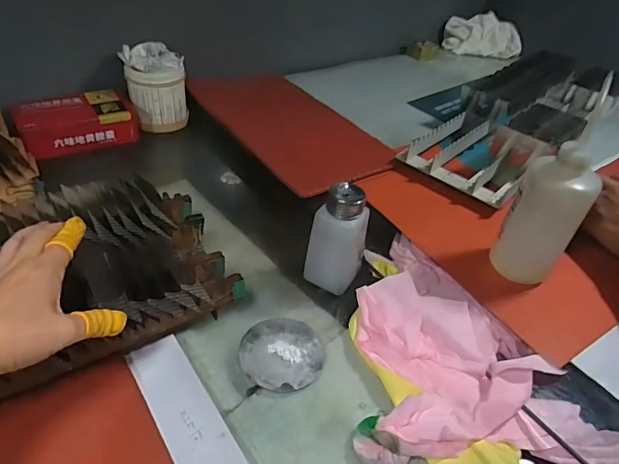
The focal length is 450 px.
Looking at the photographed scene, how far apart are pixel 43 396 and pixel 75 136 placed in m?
0.43

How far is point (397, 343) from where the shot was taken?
1.508ft

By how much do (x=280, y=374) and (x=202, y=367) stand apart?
0.253 ft

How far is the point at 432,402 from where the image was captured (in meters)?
0.41

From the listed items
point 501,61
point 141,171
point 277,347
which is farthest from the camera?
point 501,61

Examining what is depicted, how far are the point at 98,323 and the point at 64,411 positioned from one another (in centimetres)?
11.7

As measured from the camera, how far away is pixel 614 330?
19.03 inches

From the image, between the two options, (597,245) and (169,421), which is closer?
(169,421)

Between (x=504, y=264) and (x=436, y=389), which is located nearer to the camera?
(x=436, y=389)

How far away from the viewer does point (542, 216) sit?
45.2 centimetres

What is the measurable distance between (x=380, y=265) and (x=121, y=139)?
472 mm

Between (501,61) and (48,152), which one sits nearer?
(48,152)

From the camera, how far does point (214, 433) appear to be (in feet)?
1.29

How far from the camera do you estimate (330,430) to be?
1.360 ft

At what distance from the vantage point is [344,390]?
447mm

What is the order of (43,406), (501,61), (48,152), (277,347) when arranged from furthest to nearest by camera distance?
(501,61) > (48,152) > (277,347) > (43,406)

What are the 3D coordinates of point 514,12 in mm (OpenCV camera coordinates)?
(545, -584, 1187)

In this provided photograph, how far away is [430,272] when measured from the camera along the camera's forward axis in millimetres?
542

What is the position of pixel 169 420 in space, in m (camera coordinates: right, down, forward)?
(-0.122, 0.164, 0.397)

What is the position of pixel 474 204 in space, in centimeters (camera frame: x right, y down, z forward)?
(23.2, -3.8, 63.2)

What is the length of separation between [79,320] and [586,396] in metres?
0.44

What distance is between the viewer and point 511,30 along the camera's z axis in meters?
1.20

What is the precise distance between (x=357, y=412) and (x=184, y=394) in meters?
0.16
